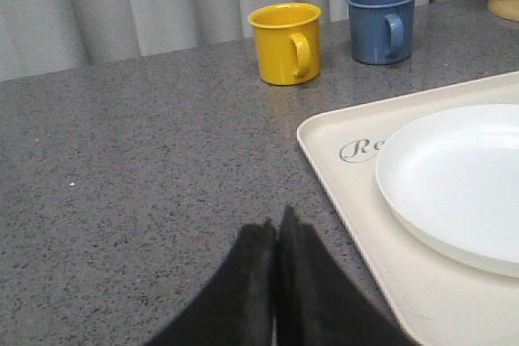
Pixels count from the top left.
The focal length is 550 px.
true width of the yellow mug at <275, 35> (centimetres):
7
